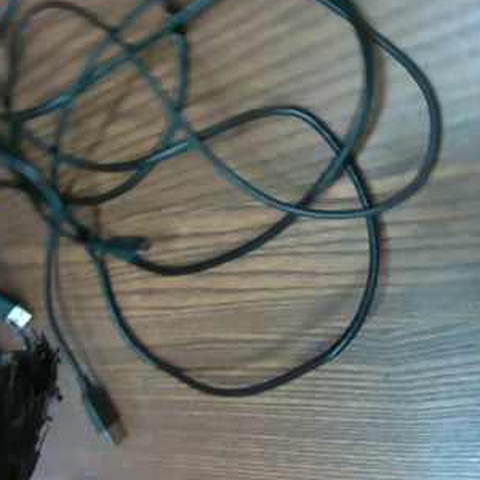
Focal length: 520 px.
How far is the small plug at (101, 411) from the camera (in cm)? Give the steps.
Physical size ≈ 4.1 cm
Opposite edges: (88, 384), (117, 443)
Size in the image = √((117 − 88)² + (443 − 384)²) = 66 px
Depth = focal length × physical size / size in the image = 520 × 4.1 / 66 = 32.3 cm
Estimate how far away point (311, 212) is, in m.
0.248
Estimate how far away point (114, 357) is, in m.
0.324
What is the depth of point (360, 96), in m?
0.238
